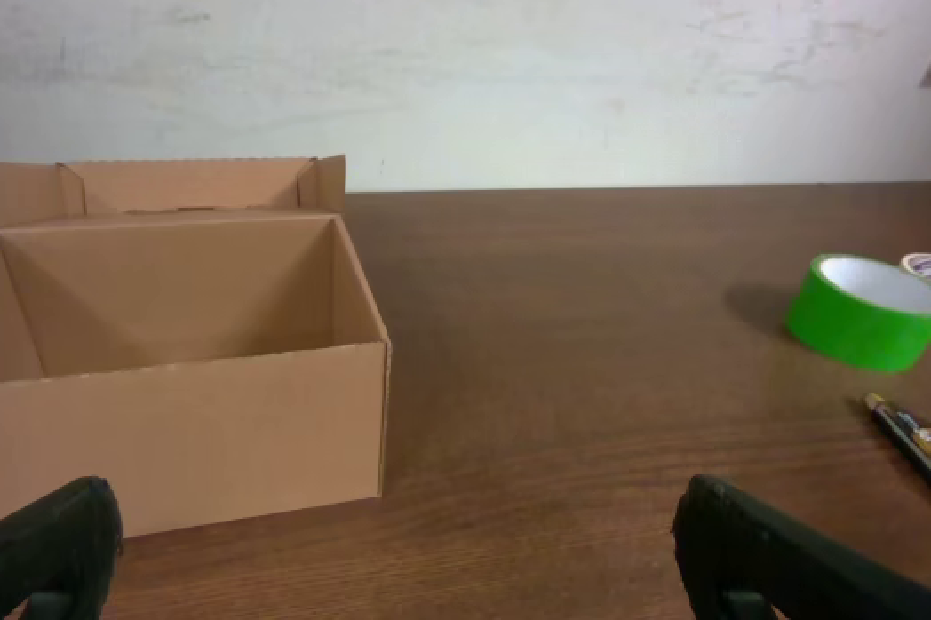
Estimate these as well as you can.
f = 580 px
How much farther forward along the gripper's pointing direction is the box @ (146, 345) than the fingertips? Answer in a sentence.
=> The gripper's remaining advance to be level with the box is 9.6 inches.
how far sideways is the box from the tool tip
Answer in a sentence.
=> Relative to the jaws, the side-to-side position of the box is 6.4 inches to the left.
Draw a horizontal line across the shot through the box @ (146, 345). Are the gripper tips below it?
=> Yes.
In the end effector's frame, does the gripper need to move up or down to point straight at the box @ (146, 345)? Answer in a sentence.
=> In the tool frame, pointing straight at the box @ (146, 345) requires the gripper to move down.
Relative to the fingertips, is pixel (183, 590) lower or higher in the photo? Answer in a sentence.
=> In the photo, pixel (183, 590) appears lower than the fingertips.
